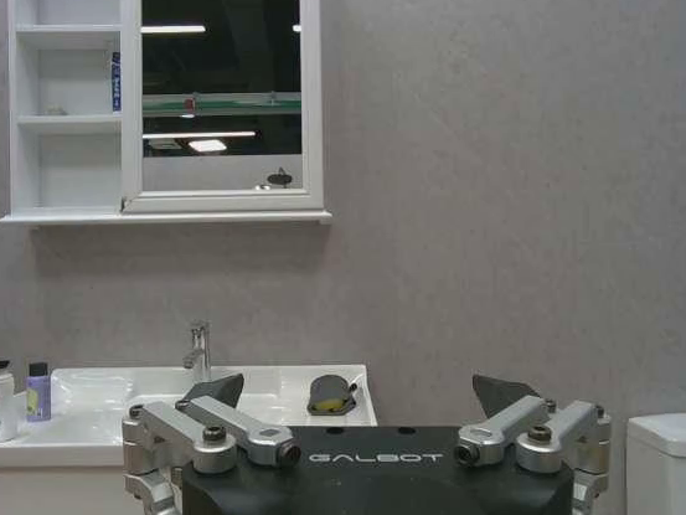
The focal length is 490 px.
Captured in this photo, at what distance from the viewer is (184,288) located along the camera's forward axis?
123.8 cm

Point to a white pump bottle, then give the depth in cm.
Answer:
(0, 401), 85.8 cm

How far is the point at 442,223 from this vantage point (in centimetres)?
125.9

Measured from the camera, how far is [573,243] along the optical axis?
126.6cm

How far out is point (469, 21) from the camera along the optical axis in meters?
1.263

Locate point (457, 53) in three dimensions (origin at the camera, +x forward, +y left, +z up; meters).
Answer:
(1.262, -0.292, 0.522)

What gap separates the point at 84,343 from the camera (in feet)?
4.036

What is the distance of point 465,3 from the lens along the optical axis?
1.263m

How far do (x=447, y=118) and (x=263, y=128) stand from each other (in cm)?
46.9

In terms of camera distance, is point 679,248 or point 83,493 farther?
point 679,248

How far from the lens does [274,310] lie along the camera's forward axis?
124.4cm

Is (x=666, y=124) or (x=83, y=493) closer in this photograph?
(x=83, y=493)

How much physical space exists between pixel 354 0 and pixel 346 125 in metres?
0.322

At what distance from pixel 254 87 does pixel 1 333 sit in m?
0.906

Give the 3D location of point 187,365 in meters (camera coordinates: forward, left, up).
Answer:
(1.047, 0.340, -0.237)

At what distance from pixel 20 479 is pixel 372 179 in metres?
0.956

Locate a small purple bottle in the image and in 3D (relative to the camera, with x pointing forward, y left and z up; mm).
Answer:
[39, 392], at (982, 633, -282)

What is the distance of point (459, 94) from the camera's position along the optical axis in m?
1.262
